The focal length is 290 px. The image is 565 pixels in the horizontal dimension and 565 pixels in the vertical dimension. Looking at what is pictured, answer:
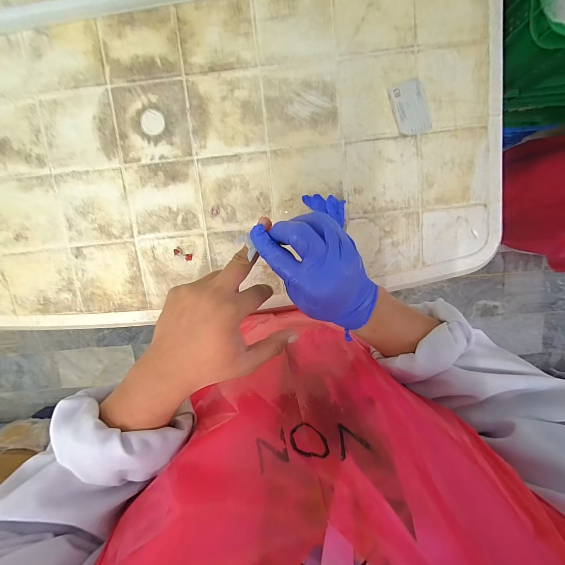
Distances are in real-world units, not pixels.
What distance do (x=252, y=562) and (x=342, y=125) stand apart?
717 millimetres

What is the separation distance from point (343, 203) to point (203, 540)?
627 millimetres

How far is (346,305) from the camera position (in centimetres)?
27.6

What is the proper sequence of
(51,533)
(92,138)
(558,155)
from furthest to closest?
1. (558,155)
2. (92,138)
3. (51,533)

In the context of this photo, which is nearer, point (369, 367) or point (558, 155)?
point (369, 367)

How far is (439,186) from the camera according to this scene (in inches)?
25.85

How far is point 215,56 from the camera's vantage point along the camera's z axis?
2.062ft

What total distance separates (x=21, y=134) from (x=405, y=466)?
948mm

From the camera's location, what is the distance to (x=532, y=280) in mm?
1343

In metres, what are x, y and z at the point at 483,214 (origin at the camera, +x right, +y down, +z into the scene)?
(0.465, -0.158, 0.665)

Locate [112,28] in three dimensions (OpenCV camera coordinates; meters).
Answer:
(-0.370, -0.554, 0.626)

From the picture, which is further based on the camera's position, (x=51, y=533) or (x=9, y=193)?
(x=9, y=193)

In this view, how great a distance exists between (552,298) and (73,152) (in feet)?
6.395

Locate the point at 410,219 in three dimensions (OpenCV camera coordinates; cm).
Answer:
(29.9, -14.8, 67.1)

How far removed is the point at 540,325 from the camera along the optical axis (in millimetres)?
1393

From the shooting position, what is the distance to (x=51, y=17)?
0.622 meters

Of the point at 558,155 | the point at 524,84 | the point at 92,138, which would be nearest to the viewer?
the point at 92,138

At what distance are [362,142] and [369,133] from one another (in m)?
0.024

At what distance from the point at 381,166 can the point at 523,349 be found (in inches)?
52.22

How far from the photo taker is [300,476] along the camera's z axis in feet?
0.654

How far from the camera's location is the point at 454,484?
0.191 m

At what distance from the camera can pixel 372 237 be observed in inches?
26.82

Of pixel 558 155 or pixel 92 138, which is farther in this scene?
pixel 558 155
